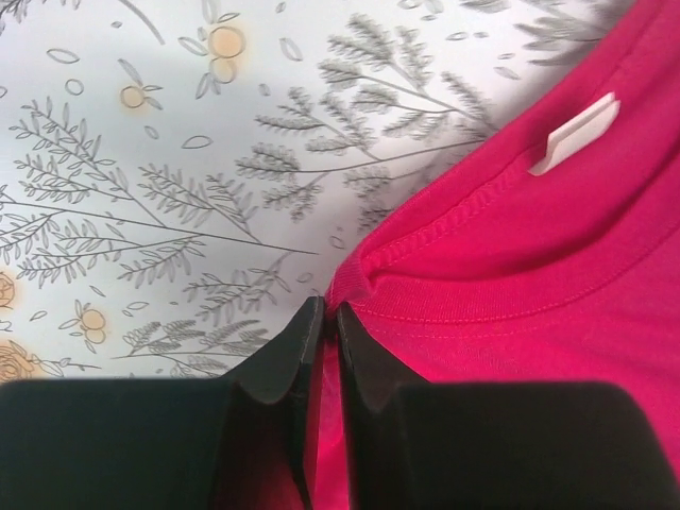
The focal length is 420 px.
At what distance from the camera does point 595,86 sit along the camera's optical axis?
0.502 ft

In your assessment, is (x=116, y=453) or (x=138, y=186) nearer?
(x=116, y=453)

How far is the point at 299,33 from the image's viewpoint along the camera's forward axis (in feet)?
0.51

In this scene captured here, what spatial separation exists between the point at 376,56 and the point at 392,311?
0.10m

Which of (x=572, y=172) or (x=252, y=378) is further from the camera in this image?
(x=572, y=172)

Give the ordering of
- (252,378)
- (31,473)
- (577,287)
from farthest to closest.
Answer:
(577,287), (252,378), (31,473)

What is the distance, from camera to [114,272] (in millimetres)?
178

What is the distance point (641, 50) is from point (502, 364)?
132 millimetres

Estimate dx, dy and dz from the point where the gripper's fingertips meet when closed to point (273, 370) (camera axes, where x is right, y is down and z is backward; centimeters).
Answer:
(-1.0, 0.4, 6.6)

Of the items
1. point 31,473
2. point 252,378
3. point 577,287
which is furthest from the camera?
point 577,287

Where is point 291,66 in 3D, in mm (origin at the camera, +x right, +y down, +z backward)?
(-15, -73, -157)

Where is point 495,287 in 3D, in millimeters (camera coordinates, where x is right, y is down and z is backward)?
(68, 12, -173)

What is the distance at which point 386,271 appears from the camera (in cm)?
17.0

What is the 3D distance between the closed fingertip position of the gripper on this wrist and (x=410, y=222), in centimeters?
4.7

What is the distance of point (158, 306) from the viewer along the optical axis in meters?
0.18

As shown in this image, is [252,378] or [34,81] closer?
[252,378]

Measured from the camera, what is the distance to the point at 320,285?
0.591 ft

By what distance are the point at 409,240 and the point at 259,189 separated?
0.06 meters

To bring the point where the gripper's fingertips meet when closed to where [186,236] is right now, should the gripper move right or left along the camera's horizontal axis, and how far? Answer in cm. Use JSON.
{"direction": "left", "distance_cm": 5.9}

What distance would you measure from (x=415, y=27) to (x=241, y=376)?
0.14 metres

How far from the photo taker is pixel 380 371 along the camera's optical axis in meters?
0.08

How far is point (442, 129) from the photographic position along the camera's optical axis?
16.4 cm

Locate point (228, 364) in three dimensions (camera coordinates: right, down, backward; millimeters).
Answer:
(-47, 48, -190)

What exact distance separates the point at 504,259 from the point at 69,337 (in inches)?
7.58

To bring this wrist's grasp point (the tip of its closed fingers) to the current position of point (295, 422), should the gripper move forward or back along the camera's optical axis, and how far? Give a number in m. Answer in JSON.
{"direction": "back", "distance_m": 0.071}

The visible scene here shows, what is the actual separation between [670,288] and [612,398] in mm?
185

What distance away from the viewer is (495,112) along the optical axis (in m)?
0.16
